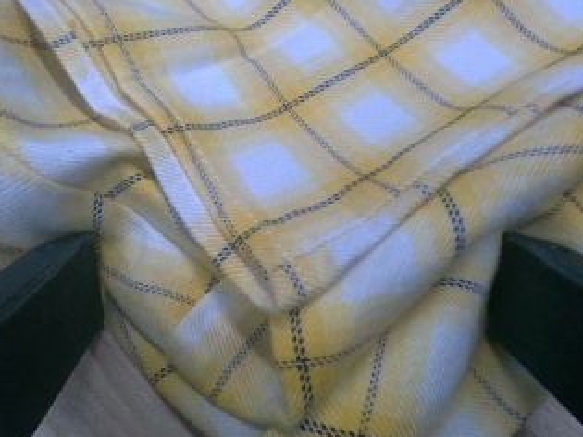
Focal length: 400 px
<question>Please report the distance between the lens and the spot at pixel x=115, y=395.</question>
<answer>From the viewpoint of this photo, the spot at pixel x=115, y=395 is 7.9 centimeters away.</answer>
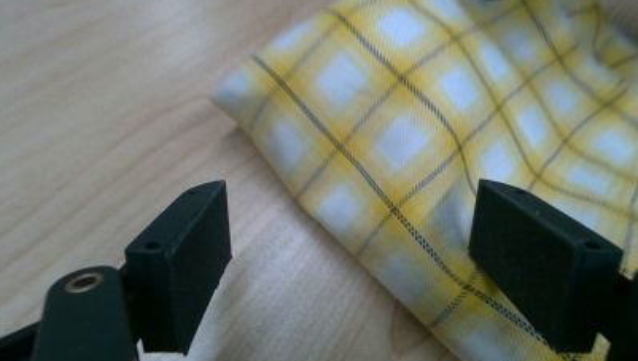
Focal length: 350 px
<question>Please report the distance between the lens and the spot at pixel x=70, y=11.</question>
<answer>From the viewpoint of this photo, the spot at pixel x=70, y=11 is 17.7 centimeters away.</answer>
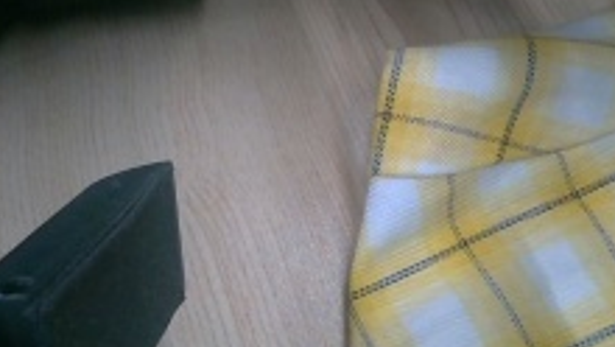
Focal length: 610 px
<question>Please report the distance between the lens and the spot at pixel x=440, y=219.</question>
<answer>From the viewpoint of this photo, the spot at pixel x=440, y=219 is 13.4 centimeters away.</answer>
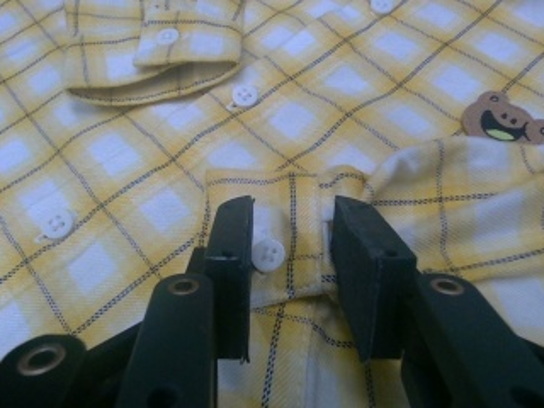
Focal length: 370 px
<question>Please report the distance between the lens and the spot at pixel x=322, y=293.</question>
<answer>From the viewpoint of this photo, the spot at pixel x=322, y=293 is 8.9 centimeters away.</answer>
